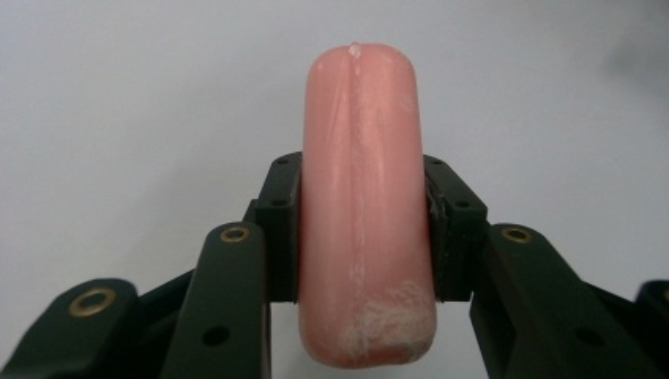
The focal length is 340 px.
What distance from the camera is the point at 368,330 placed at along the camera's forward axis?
0.07 meters

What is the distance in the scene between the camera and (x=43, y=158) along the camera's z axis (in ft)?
0.57

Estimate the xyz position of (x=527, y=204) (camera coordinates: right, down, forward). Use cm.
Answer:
(10.2, 0.8, 18.0)

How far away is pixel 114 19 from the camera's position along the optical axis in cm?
20.5

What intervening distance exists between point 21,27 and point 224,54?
4.72 inches

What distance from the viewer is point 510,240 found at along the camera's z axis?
2.91 inches

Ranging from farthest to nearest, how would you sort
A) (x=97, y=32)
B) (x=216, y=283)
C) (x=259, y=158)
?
(x=97, y=32) > (x=259, y=158) > (x=216, y=283)

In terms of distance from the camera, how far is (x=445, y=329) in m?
0.16

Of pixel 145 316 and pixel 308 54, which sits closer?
pixel 145 316

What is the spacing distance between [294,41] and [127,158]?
0.11 metres

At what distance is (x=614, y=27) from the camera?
0.23m

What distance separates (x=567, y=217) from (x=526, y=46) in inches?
4.46

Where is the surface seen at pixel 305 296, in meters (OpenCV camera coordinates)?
(-0.007, 0.025, 0.082)

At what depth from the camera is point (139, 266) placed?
15.7 cm

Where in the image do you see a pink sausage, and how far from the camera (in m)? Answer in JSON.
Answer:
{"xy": [363, 206], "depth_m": 0.081}

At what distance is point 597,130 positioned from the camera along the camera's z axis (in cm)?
19.9

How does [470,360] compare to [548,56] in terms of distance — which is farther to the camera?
[548,56]

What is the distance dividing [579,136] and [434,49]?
3.89 inches
